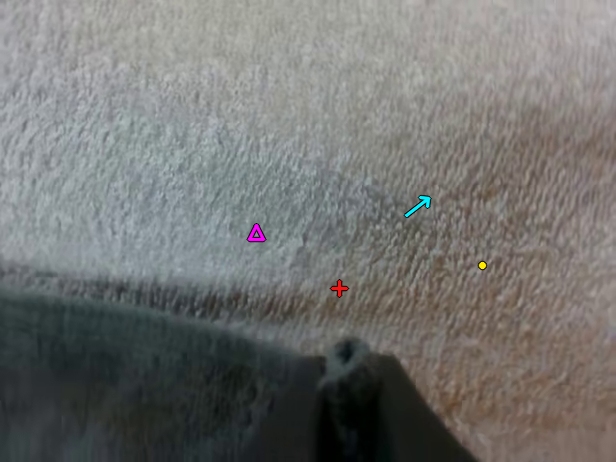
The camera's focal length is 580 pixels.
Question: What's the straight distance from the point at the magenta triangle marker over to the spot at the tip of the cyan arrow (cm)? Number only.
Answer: 5.1

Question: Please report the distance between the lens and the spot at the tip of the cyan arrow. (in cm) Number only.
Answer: 17.1

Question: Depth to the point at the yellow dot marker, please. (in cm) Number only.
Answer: 16.8

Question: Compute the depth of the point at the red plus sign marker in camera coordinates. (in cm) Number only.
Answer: 16.9

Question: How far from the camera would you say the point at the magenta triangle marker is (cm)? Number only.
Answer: 17.3

